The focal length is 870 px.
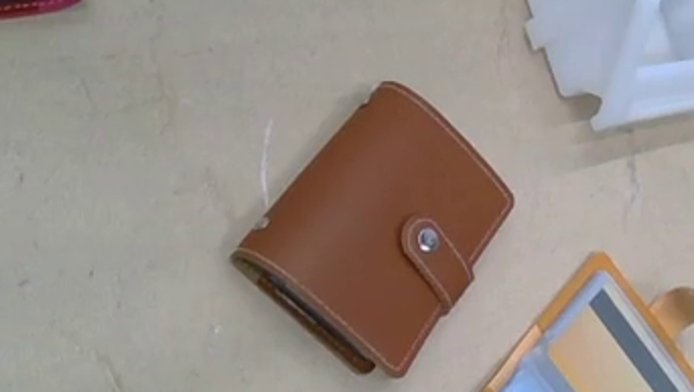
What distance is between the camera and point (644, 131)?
0.46 m

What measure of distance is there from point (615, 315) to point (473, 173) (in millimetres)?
109

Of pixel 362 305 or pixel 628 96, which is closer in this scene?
pixel 362 305

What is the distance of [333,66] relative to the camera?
1.269 feet

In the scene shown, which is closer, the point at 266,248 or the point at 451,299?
the point at 266,248

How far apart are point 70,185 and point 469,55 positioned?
0.19 metres

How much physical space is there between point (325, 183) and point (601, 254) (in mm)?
155

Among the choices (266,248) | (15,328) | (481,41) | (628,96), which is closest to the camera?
(15,328)

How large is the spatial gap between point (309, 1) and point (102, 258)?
14.5 cm

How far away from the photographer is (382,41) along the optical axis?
40.2cm

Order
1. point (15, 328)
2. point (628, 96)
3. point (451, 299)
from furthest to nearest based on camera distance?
point (628, 96)
point (451, 299)
point (15, 328)

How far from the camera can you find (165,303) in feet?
1.06

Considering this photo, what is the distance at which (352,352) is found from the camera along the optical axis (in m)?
0.34

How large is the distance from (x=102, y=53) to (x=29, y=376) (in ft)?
0.40

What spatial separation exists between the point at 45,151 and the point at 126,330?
2.65 inches

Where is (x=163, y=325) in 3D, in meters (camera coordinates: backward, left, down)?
(-0.320, 0.064, 0.047)

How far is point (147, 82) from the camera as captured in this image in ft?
1.14

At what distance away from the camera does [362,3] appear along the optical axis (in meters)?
0.40

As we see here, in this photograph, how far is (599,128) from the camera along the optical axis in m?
0.41

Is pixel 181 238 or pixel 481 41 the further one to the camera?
pixel 481 41

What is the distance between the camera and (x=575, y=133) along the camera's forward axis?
1.440ft

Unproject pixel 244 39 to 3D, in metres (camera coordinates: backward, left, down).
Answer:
(-0.371, 0.039, -0.061)

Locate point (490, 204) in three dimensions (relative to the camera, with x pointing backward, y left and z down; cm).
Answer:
(-37.6, -6.2, 0.4)
